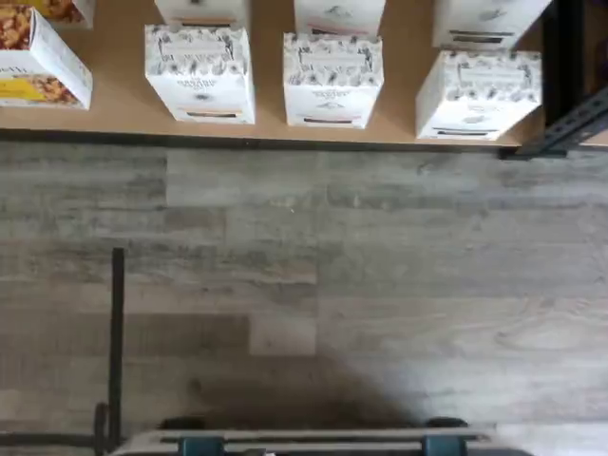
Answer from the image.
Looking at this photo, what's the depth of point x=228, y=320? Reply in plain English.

That's 91.2 centimetres.

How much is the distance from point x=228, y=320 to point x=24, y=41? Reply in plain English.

Approximately 47.8 centimetres.

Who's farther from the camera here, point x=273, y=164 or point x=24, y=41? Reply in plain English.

I'd go with point x=273, y=164.

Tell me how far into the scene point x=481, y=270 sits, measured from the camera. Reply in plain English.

It's roughly 92.9 centimetres from the lens.

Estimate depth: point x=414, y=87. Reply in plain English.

Roughly 88.5 centimetres from the viewpoint.

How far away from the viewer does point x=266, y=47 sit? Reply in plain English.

Close to 88.7 centimetres.

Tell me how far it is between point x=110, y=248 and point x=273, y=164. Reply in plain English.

Around 29.3 centimetres.

